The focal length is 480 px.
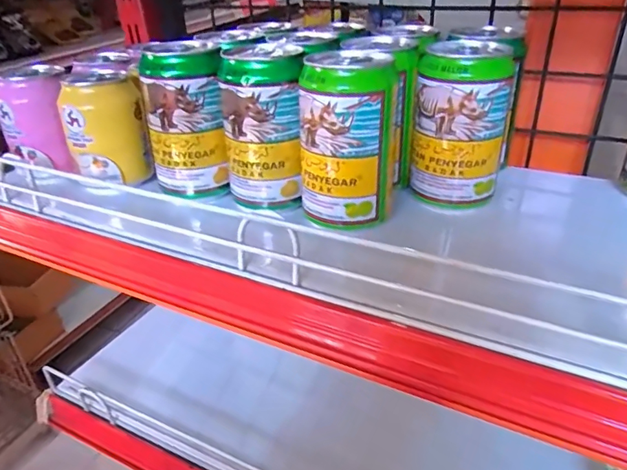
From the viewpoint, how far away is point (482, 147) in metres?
0.335

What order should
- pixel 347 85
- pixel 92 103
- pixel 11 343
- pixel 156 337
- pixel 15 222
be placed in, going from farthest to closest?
pixel 11 343, pixel 156 337, pixel 15 222, pixel 92 103, pixel 347 85

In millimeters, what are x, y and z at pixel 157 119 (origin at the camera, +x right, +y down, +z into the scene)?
(-116, -86, 359)

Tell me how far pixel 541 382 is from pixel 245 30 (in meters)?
0.360

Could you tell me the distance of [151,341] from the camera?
625 millimetres

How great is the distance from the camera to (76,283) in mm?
1428

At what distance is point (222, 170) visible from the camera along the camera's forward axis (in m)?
0.380

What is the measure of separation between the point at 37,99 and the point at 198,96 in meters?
0.159

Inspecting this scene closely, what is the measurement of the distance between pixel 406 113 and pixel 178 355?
438mm

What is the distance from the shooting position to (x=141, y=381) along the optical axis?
54.0cm

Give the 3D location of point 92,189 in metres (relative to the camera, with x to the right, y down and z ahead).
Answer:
(-0.189, -0.039, 0.415)

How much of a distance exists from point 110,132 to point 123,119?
1.4 centimetres

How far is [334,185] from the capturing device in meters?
0.320

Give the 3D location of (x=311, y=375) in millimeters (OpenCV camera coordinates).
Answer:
(-2, 161, 558)

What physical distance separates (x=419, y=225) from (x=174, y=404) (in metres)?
0.339

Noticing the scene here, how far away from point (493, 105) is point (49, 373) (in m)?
0.542

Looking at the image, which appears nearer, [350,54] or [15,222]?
[350,54]

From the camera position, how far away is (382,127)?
30.5 cm

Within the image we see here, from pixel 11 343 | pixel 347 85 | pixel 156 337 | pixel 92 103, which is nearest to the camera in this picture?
pixel 347 85

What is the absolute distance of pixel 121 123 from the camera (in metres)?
0.397

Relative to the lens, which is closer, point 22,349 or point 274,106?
point 274,106

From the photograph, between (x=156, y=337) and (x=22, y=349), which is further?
(x=22, y=349)

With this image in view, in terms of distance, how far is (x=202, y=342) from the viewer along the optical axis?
0.630 meters
